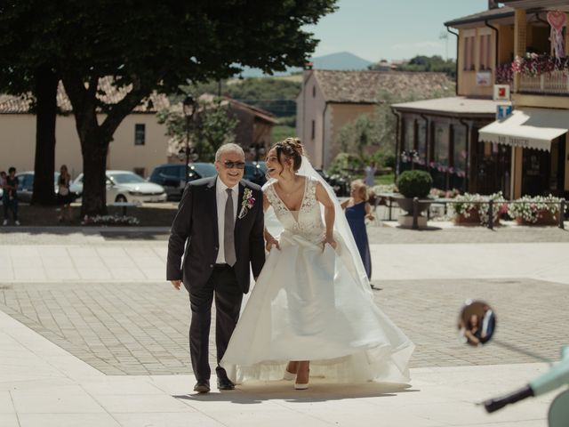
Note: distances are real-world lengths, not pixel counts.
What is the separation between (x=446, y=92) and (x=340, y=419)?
65413 millimetres

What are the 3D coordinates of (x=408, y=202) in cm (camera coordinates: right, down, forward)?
(303, -27, 2936)

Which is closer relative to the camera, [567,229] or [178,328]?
[178,328]

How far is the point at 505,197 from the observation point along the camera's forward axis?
38.9 m

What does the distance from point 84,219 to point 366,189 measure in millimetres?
14583

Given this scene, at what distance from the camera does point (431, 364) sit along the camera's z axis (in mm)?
10938

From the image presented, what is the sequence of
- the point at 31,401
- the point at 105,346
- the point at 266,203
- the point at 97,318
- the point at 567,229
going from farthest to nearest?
the point at 567,229 > the point at 97,318 > the point at 105,346 > the point at 266,203 > the point at 31,401

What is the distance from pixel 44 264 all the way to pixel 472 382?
1228cm

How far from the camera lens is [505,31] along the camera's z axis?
4584 centimetres

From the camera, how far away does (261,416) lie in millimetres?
7648

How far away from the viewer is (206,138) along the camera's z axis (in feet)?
258

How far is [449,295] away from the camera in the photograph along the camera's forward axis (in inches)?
669

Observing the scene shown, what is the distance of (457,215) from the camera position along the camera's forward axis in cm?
2964

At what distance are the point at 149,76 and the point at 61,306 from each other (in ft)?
51.0

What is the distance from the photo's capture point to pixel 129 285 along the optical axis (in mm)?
17906

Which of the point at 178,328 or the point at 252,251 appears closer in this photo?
the point at 252,251

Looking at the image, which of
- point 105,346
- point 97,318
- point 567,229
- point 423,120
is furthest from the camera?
point 423,120

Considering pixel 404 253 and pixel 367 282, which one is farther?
pixel 404 253

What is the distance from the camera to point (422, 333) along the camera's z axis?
13.1 meters

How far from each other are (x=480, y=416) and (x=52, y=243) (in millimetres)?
18483

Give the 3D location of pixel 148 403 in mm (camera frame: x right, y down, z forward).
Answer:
(-917, 1284, 8125)

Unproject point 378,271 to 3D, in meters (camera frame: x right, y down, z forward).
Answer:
(1.59, 0.99, 20.39)

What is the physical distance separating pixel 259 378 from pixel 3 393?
6.68 ft
